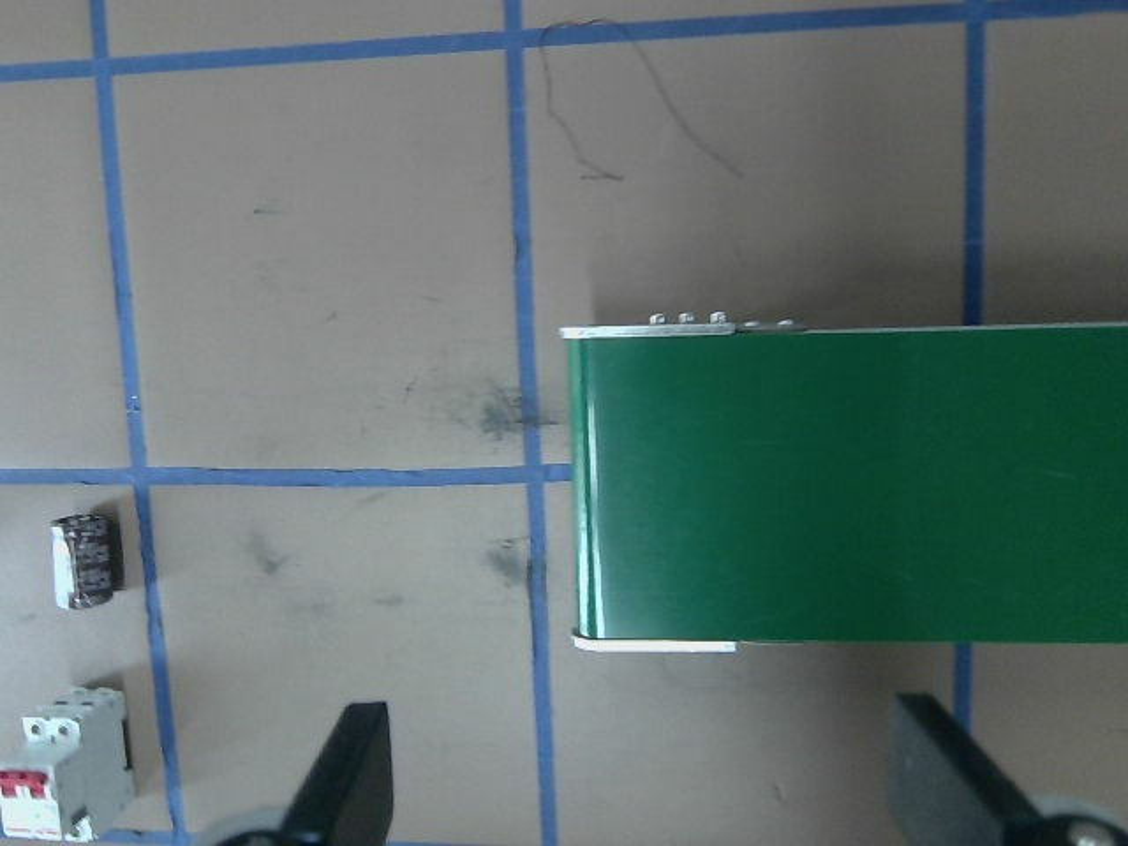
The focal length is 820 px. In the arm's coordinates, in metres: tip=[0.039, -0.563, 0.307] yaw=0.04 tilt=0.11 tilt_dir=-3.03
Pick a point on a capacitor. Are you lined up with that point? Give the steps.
Capacitor: pixel (83, 547)
Going straight down, the gripper lands at: (647, 487)
Gap right in the image: about -0.331 m
Gap up in the image: about -0.047 m
Image right, in the arm's axes = (cos(yaw), sin(yaw)) = (cos(0.04), sin(0.04)) = (0.999, 0.040)
Image up, in the arm's axes = (-sin(yaw), cos(yaw)) = (-0.040, 0.999)
Move = gap right * image right + gap up * image up = -0.331 * (0.999, 0.040) + (-0.047) * (-0.040, 0.999) = (-0.329, -0.060) m
Target = tip + move = (0.039, -0.563) + (-0.329, -0.060) = (-0.290, -0.623) m
Distance to move = sqrt((-0.329)^2 + (-0.060)^2) = 0.334 m
Lined up (within 0.02 m)? 0.334 >= 0.02, so no
